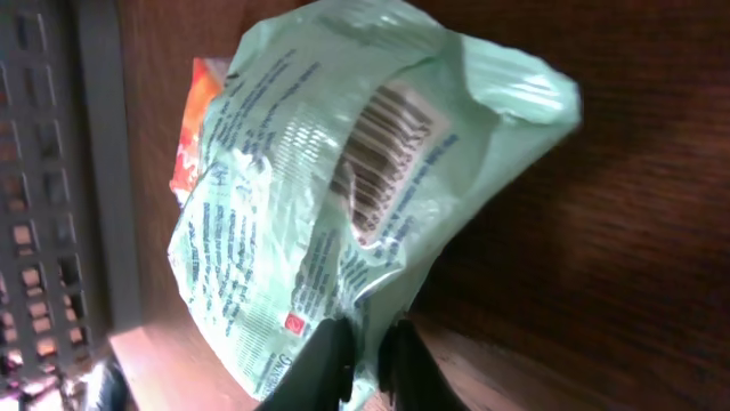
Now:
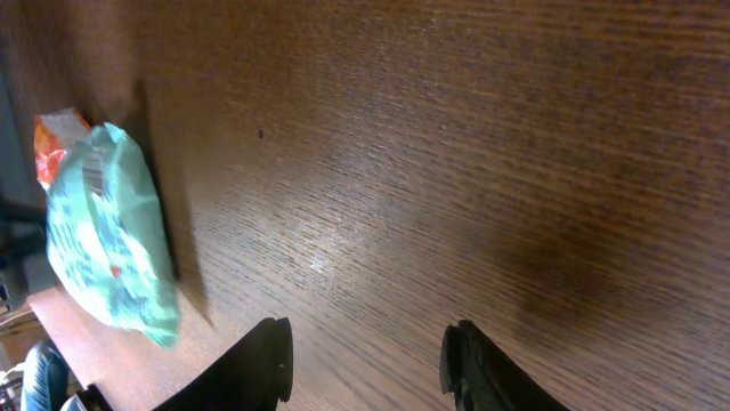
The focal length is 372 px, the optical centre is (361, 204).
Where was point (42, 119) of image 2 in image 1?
[203, 67]
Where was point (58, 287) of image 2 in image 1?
[147, 329]
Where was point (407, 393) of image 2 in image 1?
out of view
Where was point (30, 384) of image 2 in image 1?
[93, 400]
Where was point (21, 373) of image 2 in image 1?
[86, 384]
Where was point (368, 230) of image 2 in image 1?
out of view
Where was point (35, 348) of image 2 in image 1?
[102, 362]
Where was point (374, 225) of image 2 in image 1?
out of view
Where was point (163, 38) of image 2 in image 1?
out of view
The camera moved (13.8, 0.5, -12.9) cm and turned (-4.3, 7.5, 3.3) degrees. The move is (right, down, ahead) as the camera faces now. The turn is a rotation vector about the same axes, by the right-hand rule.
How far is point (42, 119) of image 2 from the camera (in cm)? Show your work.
Same point in image 1: (203, 67)
Lens distortion: small
Without the rotation = (203, 67) rotated by (4.3, -7.5, -3.3) degrees = (126, 35)
Disparity in x = 126 - 42 = 84 px
Pixels from centre = 126 - 361 = -235 px
Depth = (focal length × move right - pixels from centre × move ahead) / disparity = (372 × 13.8 - (-235) × (-12.9)) / 84 = (5133.6 - 3031.5) / 84 = 2102.1 / 84 = 25.0 cm
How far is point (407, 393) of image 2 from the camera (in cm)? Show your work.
Same point in image 1: out of view, so can't triangulate
Depth ≈ 12.8 cm
